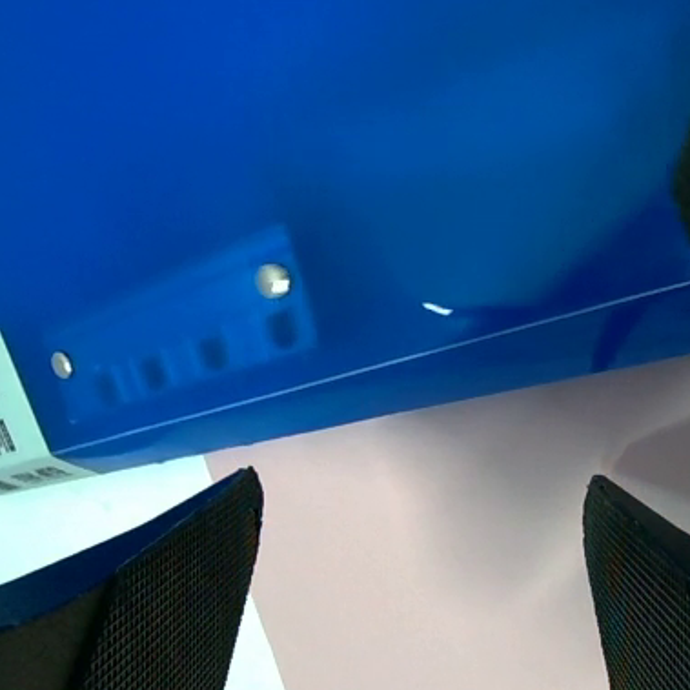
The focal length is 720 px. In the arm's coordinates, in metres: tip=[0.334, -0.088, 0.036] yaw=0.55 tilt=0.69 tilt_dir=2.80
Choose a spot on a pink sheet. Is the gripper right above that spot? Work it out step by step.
Pink sheet: at (465, 652)
Where the gripper would land: (470, 443)
Offset right in the picture ≈ -0.001 m
Offset up in the picture ≈ -0.064 m
Picture right, in the arm's axes = (cos(yaw), sin(yaw)) = (cos(0.55), sin(0.55)) = (0.853, 0.523)
Picture up, in the arm's axes = (-sin(yaw), cos(yaw)) = (-0.523, 0.853)
Move = offset right × picture right + offset up × picture up = -0.001 × (0.853, 0.523) + (-0.064) × (-0.523, 0.853) = (0.033, -0.055) m
Goal = tip + move = (0.334, -0.088) + (0.033, -0.055) = (0.367, -0.143) m
Length of the move = √(0.033² + (-0.055)²) = 0.064 m
Lined up (within 0.02 m)? 0.064 ≥ 0.02, so no
